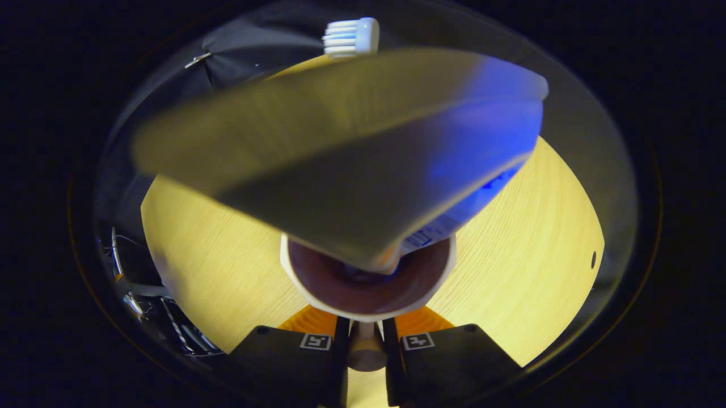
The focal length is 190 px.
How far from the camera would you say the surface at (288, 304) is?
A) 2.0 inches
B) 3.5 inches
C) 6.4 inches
C) 6.4 inches
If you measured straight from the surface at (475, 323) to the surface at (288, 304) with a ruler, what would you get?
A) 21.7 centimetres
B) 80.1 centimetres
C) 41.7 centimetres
A) 21.7 centimetres
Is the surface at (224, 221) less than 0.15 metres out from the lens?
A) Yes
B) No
B) No
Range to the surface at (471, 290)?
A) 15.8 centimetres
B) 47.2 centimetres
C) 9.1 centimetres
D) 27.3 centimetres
A) 15.8 centimetres
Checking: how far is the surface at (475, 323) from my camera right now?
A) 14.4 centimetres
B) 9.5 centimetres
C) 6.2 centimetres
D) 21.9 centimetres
A) 14.4 centimetres
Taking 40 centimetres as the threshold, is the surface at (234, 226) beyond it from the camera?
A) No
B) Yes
A) No
